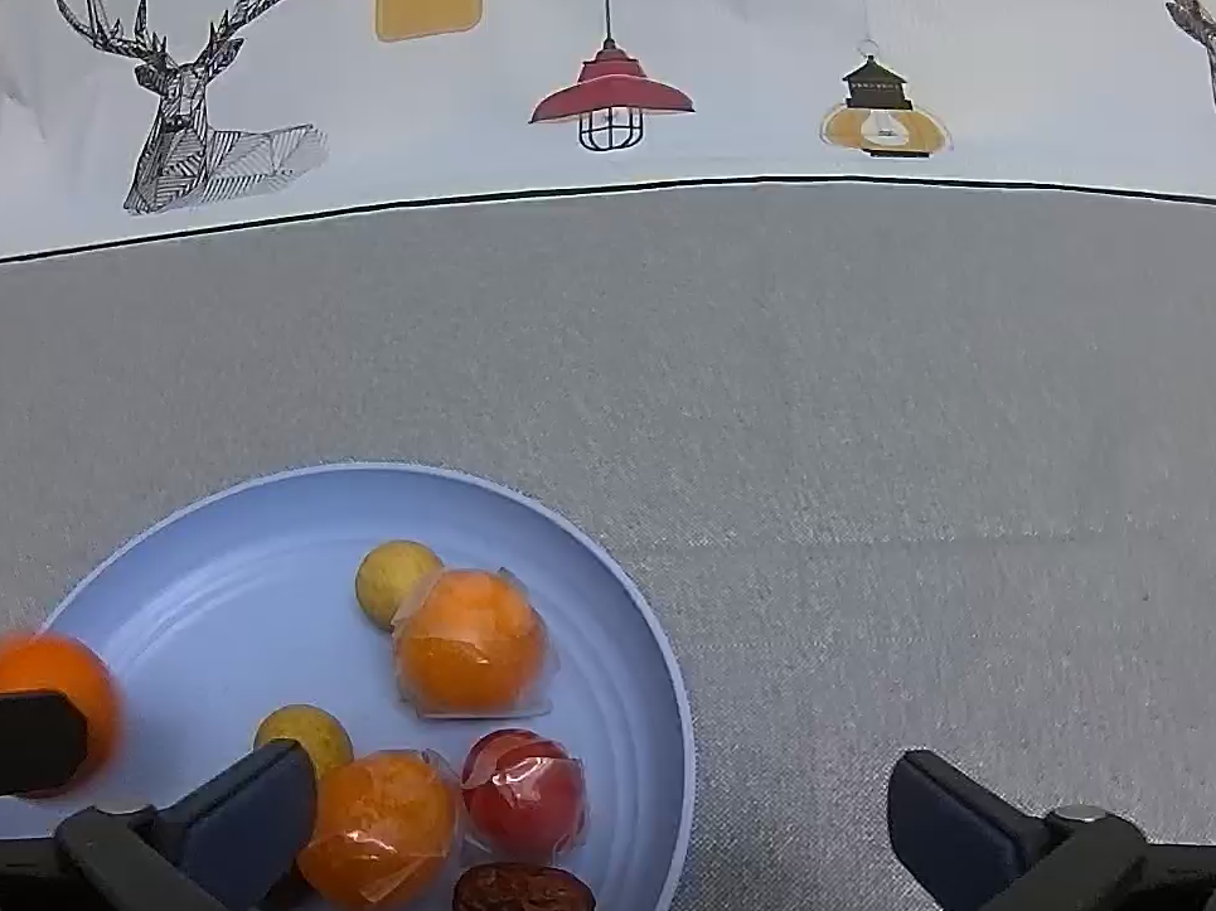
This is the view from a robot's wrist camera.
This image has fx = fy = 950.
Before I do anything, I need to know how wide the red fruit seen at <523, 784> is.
2.8 centimeters.

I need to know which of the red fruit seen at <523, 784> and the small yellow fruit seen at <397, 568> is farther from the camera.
The small yellow fruit.

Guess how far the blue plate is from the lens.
27.4 centimeters.

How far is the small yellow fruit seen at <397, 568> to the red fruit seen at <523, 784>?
7.8 centimeters.

